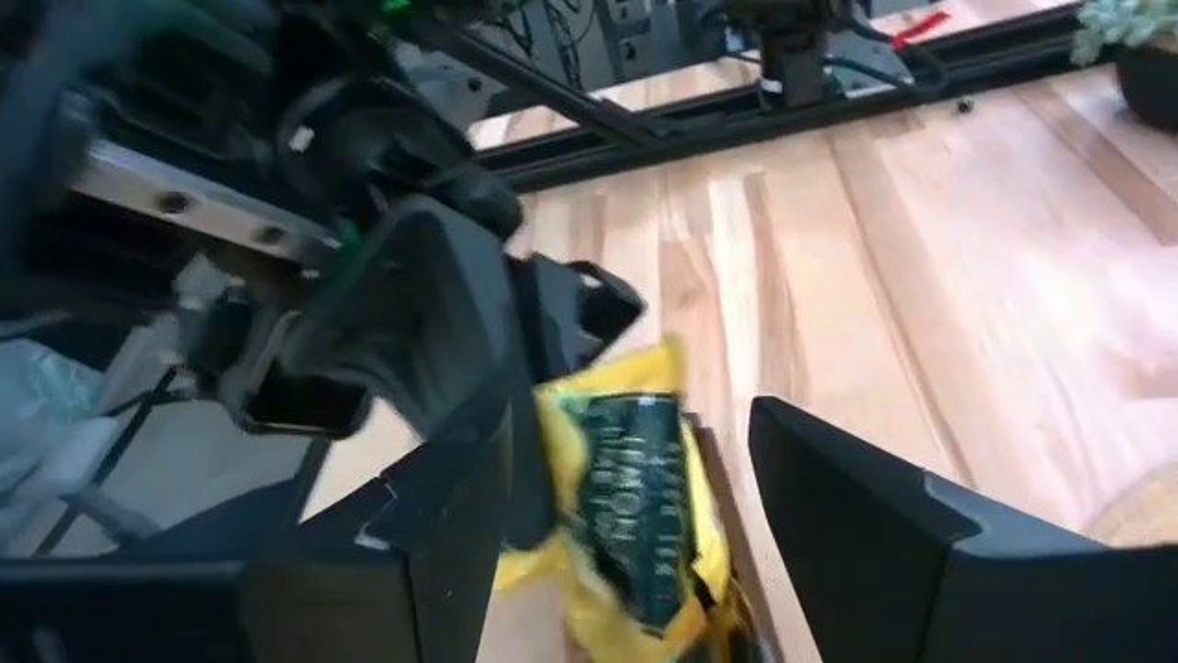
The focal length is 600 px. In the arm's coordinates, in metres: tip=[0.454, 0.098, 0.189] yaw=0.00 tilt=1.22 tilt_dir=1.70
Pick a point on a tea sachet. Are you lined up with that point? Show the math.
Tea sachet: at (623, 496)
Where the gripper would land if lowered straight down: (655, 456)
Offset right in the image ≈ -0.008 m
Offset up in the image ≈ -0.005 m
Image right, in the arm's axes = (cos(yaw), sin(yaw)) = (cos(0.00), sin(0.00)) = (1.000, 0.000)
Image up, in the arm's axes = (-sin(yaw), cos(yaw)) = (0.000, 1.000)
Move = offset right × image right + offset up × image up = -0.008 × (1.000, 0.000) + (-0.005) × (0.000, 1.000) = (-0.008, -0.005) m
New position = tip + move = (0.454, 0.098) + (-0.008, -0.005) = (0.446, 0.093) m
Length of the move = √((-0.008)² + (-0.005)²) = 0.009 m
Lined up (within 0.02 m)? 0.009 < 0.02, so yes
